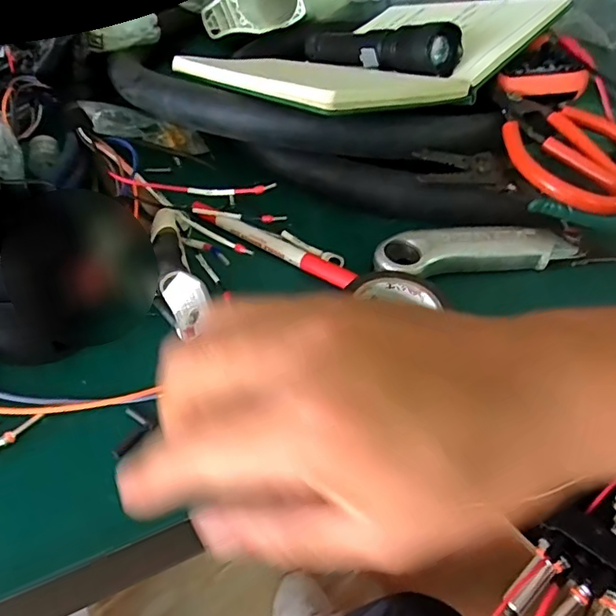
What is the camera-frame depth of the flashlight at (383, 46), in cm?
44.9
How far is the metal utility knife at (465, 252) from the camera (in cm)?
34.8
